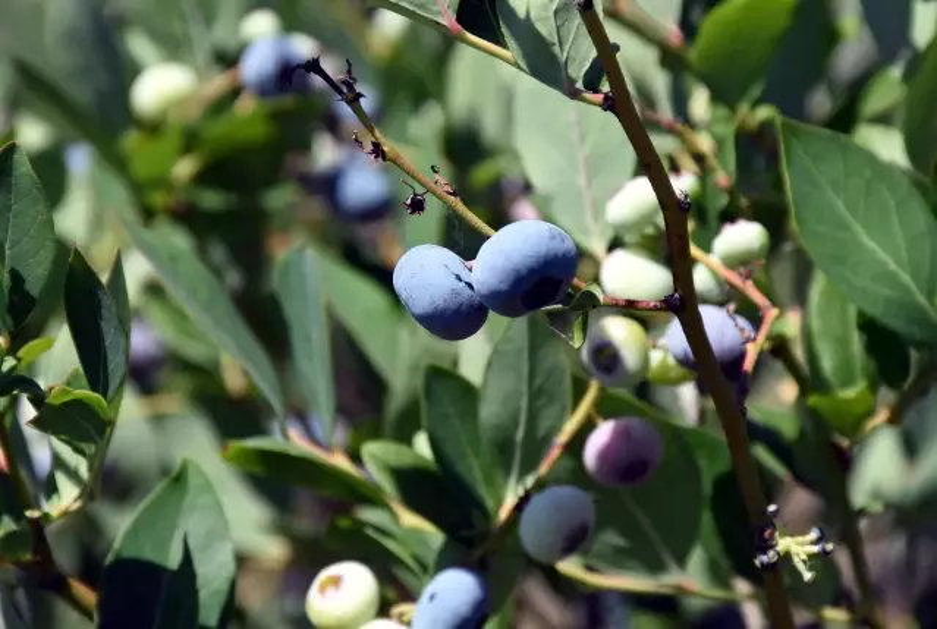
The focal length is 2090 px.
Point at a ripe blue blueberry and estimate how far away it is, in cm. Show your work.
Location: (525, 267)
Endpoints: (478, 293), (572, 241)
Size in the image = sqrt((572 - 478)**2 + (293 - 241)**2) = 107 px
Real size ~ 1.3 cm
Depth = focal length * real size / size in the image = 2090 * 1.3 / 107 = 25.4 cm
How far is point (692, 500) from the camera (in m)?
0.338
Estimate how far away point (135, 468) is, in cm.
46.2
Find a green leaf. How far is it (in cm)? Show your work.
Location: (207, 305)
Endpoints: (129, 220), (285, 411)
Size in the image = sqrt((285 - 129)**2 + (411 - 220)**2) = 247 px
Real size ~ 4.2 cm
Depth = focal length * real size / size in the image = 2090 * 4.2 / 247 = 35.5 cm
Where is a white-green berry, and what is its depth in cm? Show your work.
Location: (615, 349)
Endpoints: (601, 310), (628, 386)
Size in the image = sqrt((628 - 601)**2 + (386 - 310)**2) = 81 px
Real size ~ 1.2 cm
Depth = focal length * real size / size in the image = 2090 * 1.2 / 81 = 31.0 cm
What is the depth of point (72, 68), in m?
0.470
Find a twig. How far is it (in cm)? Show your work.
Location: (676, 590)
Endpoints: (559, 572), (852, 616)
Size in the image = sqrt((852 - 559)**2 + (616 - 572)**2) = 296 px
Real size ~ 4.8 cm
Depth = focal length * real size / size in the image = 2090 * 4.8 / 296 = 33.9 cm
